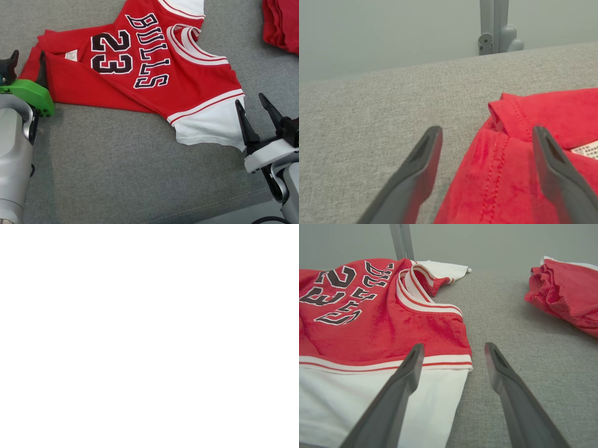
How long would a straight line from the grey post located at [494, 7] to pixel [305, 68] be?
Looks like 17.3 in.
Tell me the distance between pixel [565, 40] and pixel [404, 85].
My estimate is 20.3 in.
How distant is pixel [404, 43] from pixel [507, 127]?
About 17.6 in apart.
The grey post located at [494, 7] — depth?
19.8 in from the camera.
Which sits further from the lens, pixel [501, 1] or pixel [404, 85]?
Pixel [501, 1] is further away.
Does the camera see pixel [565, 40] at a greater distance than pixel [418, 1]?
Yep
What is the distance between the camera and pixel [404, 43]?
Roughly 20.8 in.
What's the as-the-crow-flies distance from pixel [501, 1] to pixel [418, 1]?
It's about 7.1 in.
